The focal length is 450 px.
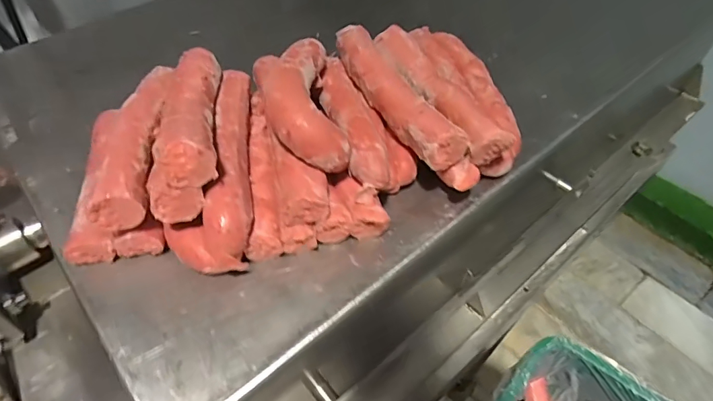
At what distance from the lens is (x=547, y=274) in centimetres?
58.9

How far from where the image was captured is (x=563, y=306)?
1.53 meters

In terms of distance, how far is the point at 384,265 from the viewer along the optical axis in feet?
1.26

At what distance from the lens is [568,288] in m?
1.55

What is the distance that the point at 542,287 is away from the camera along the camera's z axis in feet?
1.93

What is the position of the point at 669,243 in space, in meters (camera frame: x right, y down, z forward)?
(1.153, 0.157, 1.640)

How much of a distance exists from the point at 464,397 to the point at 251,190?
1159 millimetres

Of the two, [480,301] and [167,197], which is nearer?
[167,197]

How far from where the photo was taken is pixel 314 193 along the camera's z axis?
1.141 feet

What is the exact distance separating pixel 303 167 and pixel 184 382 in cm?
18.2

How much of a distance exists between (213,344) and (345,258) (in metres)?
0.13

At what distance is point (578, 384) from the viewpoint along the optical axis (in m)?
0.70

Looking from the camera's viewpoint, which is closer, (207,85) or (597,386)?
(207,85)

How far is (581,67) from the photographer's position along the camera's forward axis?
0.65 meters

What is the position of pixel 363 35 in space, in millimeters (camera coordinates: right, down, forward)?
(7, -179, 483)

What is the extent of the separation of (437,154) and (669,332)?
146.0 cm

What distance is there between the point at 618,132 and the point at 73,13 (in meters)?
1.99

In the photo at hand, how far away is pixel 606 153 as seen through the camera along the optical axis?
75.2cm

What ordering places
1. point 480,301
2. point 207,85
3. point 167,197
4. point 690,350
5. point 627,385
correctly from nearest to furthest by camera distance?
point 167,197 < point 207,85 < point 480,301 < point 627,385 < point 690,350

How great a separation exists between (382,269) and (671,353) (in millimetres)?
1477

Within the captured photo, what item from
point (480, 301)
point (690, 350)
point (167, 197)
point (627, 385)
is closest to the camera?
point (167, 197)

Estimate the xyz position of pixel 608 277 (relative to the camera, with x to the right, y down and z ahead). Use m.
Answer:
(0.889, 0.272, 1.573)

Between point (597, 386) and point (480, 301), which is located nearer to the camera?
point (480, 301)
